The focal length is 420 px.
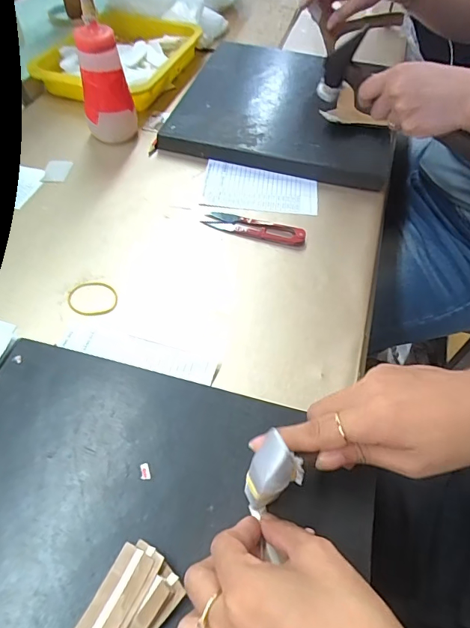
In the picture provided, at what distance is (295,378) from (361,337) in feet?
0.264

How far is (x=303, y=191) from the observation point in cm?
52.2

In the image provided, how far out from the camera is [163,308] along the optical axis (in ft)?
1.350

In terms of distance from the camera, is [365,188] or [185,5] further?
[185,5]

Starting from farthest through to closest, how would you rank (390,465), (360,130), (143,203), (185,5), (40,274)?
(185,5), (360,130), (143,203), (40,274), (390,465)

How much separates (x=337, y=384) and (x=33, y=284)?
12.19 inches

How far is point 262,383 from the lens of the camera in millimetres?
368

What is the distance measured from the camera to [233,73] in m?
0.641

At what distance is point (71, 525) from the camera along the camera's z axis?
27.8 cm

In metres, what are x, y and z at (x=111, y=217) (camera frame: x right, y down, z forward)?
(-0.142, -0.110, 0.480)

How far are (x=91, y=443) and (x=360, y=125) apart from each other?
0.499 meters

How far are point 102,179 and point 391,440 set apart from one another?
0.448 m

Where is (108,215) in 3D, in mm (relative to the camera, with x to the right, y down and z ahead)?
(-146, -113, 482)

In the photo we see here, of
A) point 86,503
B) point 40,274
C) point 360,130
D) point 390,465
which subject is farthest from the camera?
point 360,130

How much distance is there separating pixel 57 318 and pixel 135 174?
22.7 cm

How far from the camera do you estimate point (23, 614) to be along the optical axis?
250 mm

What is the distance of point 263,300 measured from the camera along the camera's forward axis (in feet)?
1.367

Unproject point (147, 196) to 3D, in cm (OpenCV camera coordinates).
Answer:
(-10.6, -14.2, 50.6)

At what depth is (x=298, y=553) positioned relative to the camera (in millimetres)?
226

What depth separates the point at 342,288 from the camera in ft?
1.421

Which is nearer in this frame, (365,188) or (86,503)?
(86,503)

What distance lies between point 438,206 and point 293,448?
49.9 cm

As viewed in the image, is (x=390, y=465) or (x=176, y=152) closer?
(x=390, y=465)
